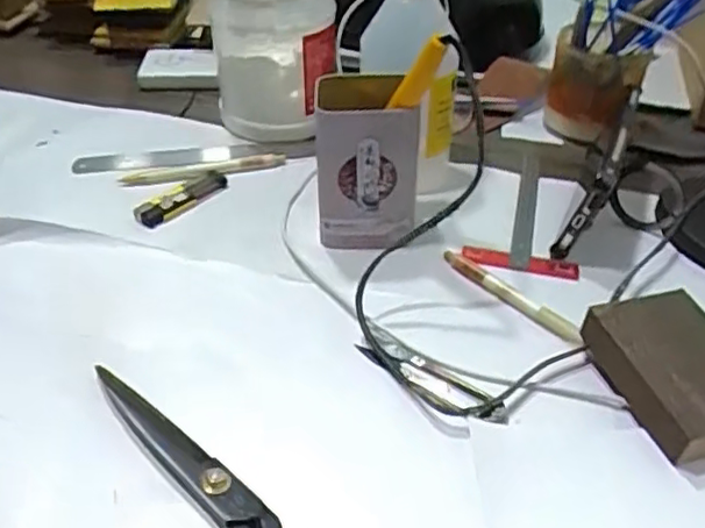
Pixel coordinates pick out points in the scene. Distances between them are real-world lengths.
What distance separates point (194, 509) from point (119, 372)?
12.0 cm

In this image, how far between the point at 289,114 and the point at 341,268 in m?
0.197

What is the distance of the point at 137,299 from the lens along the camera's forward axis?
1.636 feet

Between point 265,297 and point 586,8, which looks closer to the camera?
point 265,297

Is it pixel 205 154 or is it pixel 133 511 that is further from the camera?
pixel 205 154

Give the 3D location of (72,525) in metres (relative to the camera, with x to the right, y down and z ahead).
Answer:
(-0.152, 0.141, 0.385)

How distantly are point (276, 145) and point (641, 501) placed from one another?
0.426 metres

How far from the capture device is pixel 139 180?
2.068 ft

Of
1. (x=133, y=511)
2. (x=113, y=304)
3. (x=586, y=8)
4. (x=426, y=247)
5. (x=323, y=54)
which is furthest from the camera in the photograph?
(x=323, y=54)

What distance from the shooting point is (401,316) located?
19.49 inches

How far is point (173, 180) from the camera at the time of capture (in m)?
0.630

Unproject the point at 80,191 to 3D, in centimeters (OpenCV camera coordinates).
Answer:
(-23.9, -6.4, 62.6)

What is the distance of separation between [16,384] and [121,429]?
8.1cm

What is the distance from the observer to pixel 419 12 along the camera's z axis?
596mm

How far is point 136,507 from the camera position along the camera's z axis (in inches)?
15.18

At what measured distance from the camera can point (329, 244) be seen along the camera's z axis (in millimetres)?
561

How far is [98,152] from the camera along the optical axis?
0.671m

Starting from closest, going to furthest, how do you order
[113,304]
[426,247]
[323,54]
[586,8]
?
[113,304] < [426,247] < [586,8] < [323,54]

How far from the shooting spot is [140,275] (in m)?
0.516

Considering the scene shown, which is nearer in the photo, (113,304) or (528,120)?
(113,304)

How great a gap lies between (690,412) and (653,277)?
0.150 m

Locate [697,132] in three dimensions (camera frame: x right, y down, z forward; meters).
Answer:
(0.345, -0.132, 0.711)

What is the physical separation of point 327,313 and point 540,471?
0.174 metres
